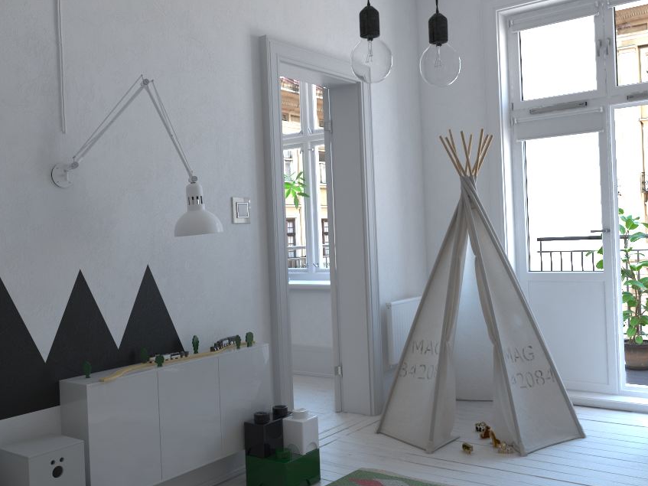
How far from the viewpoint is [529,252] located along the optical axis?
4.51 m

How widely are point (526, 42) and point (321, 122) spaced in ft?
6.43

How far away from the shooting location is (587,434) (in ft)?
11.9

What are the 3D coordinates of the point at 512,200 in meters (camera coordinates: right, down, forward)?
(1.27, -0.28, 4.53)

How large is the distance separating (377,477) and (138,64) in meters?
2.12

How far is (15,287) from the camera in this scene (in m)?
2.48

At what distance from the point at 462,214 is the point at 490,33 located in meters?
1.38

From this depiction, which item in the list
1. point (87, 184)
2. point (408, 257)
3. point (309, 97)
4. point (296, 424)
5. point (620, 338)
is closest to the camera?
point (87, 184)

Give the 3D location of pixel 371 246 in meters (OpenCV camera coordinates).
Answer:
(0.30, 0.02, 4.20)

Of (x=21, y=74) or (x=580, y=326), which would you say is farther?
(x=580, y=326)

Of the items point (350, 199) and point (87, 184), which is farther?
point (350, 199)

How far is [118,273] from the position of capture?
9.24 feet

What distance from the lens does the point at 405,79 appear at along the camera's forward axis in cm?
467

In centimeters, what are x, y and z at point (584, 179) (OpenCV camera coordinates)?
(166, -41, 427)

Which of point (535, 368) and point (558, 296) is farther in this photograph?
point (558, 296)

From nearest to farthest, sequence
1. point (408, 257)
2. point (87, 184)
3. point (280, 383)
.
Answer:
point (87, 184)
point (280, 383)
point (408, 257)

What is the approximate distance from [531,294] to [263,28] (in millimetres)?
2441

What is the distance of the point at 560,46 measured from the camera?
4.33 meters

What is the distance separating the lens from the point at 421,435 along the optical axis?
359 cm

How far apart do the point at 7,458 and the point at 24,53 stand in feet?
4.69

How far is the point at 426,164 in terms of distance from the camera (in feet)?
15.8

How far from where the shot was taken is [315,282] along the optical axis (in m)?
5.56

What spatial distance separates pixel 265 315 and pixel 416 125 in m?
2.00
